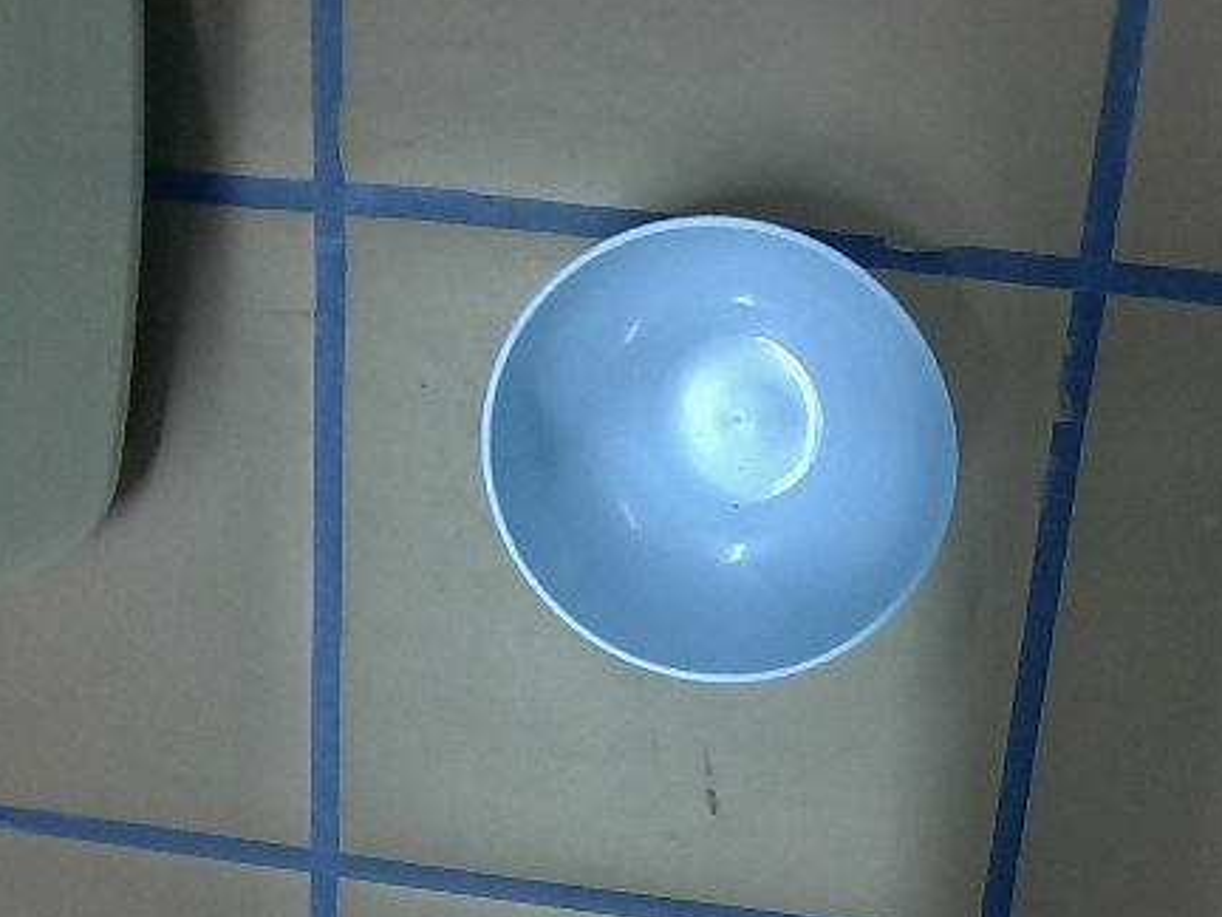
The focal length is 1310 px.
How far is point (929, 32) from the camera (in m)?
0.39
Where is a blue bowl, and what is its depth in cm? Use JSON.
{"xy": [722, 448], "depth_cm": 42.0}
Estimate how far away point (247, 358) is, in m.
0.43
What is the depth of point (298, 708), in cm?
46.2
